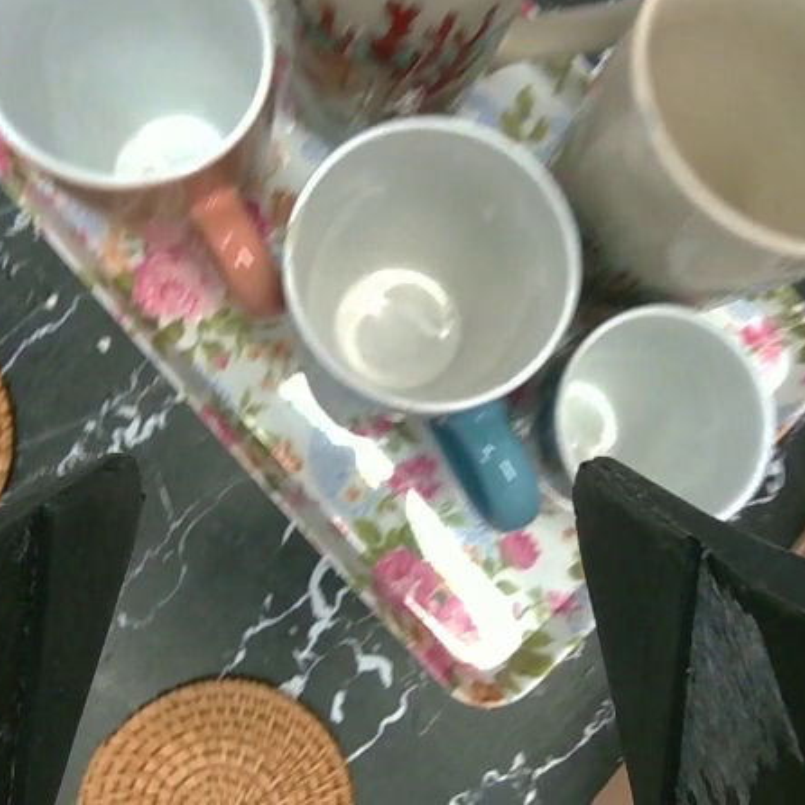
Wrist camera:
If the photo were rotated 180 degrees, would the cream mug at (782, 138) be to the right or left of the blue handle at (473, 435)? Answer: left
If you slide a card upward over the picture from the bottom, which of the cream mug at (782, 138) or the blue handle at (473, 435) disappears later? Answer: the cream mug
To move the cream mug at (782, 138) toward the frame edge it is already nearest, should the wrist yaw right or left? Answer: left
In OpenGL-style texture coordinates with v = 0 at the bottom of the image, which has the smaller v, the cream mug at (782, 138) or the blue handle at (473, 435)? Answer: the blue handle
